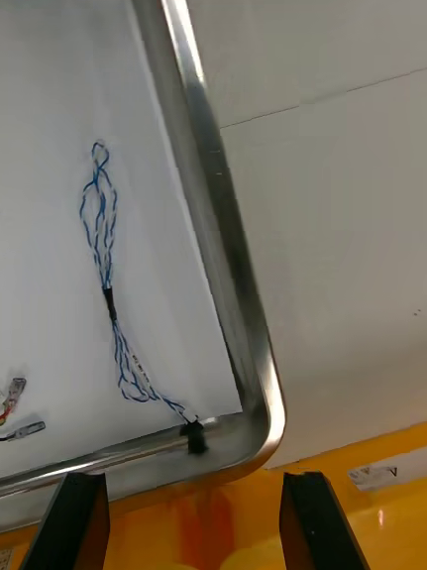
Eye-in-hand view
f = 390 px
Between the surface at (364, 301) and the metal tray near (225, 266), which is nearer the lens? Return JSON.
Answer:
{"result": "metal tray near (225, 266)"}
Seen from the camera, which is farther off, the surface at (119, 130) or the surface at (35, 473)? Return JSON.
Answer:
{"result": "surface at (35, 473)"}
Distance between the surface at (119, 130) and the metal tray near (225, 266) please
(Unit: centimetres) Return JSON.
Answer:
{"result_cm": 9.0}
